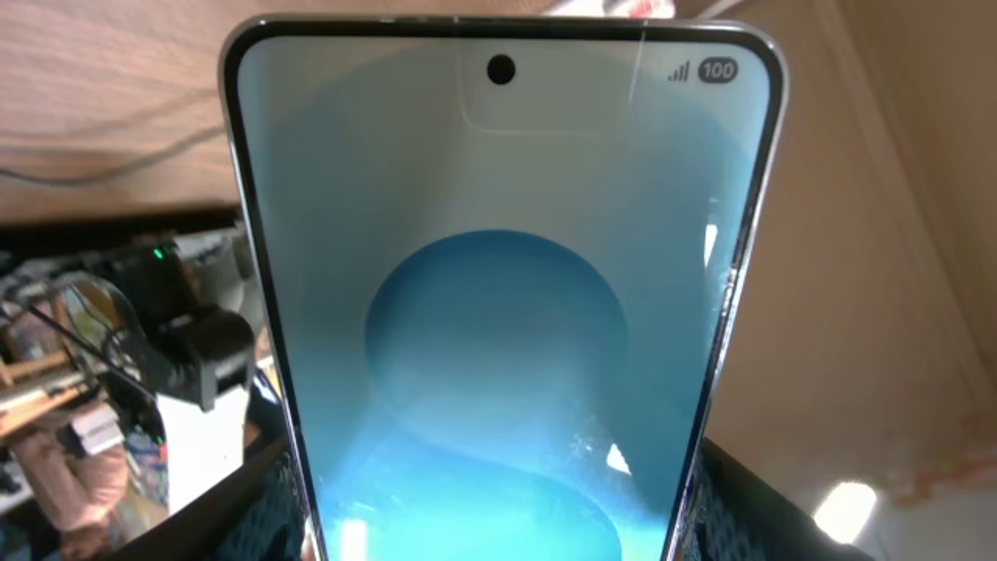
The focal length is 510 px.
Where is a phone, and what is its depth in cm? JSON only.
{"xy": [503, 169], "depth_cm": 6.7}
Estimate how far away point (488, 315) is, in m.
0.08
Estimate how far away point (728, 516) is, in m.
0.07
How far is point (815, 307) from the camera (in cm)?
80.3
